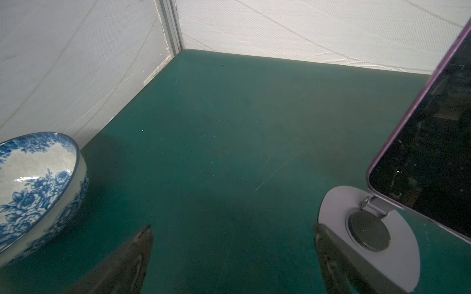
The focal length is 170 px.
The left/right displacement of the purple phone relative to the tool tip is 11.6 cm right.
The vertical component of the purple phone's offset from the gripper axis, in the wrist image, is 2.7 cm up.
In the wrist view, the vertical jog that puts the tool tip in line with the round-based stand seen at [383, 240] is 5.1 cm down.
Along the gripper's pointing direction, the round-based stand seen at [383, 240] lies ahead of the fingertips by 3.1 cm.
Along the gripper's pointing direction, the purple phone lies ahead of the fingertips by 2.1 cm.
